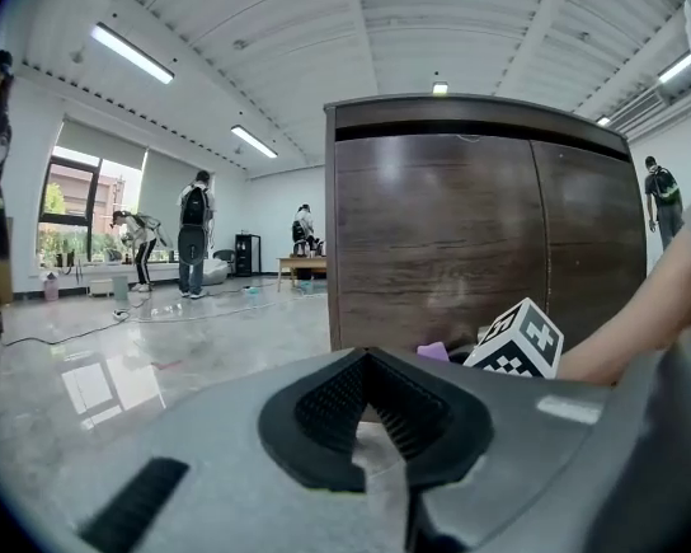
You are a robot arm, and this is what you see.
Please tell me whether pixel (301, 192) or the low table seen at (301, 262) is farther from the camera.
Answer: Pixel (301, 192) is farther.
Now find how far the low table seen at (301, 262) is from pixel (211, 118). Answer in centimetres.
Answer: Estimated: 310 cm.
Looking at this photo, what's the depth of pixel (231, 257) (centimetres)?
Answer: Roughly 430 cm.
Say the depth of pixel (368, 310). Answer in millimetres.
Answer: 309 mm.
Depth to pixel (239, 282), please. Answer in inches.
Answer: I'd estimate 138 in.
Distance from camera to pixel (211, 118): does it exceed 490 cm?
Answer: Nope
